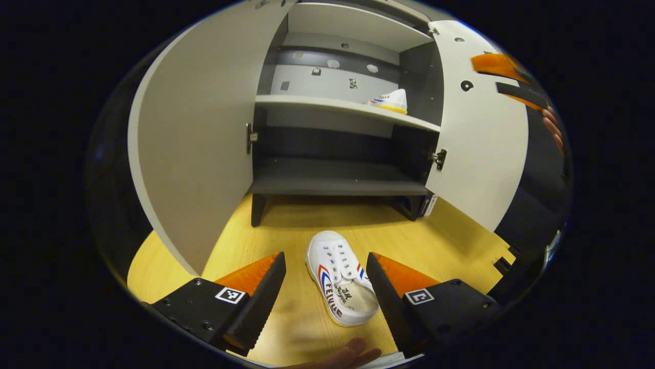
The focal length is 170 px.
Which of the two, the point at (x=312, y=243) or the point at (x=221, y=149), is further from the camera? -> The point at (x=312, y=243)
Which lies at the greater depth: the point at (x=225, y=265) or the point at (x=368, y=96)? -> The point at (x=368, y=96)
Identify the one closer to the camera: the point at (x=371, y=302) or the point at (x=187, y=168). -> The point at (x=187, y=168)
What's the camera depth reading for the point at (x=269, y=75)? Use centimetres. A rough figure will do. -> About 38 cm
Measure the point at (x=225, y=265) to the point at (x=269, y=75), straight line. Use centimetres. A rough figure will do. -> About 58 cm
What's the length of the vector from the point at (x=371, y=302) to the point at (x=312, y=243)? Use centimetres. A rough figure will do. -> About 16 cm
